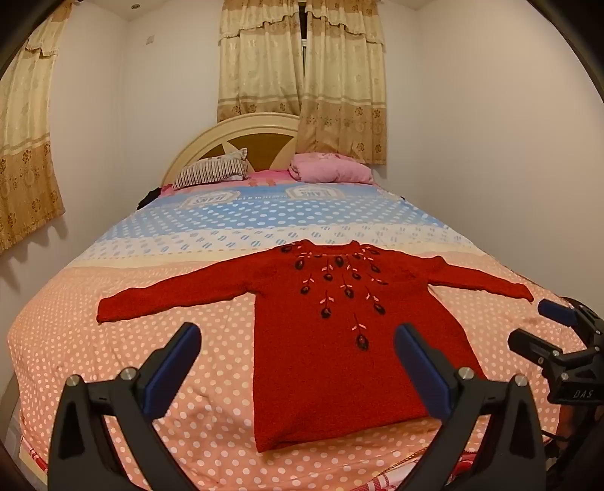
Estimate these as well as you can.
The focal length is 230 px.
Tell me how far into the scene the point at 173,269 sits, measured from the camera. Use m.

I'd say 0.555 meters.

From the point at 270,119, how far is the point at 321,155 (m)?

roughly 0.542 meters

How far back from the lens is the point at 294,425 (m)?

It's 0.225 meters away.

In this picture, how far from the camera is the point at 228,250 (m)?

Roughly 0.640 meters from the viewpoint.

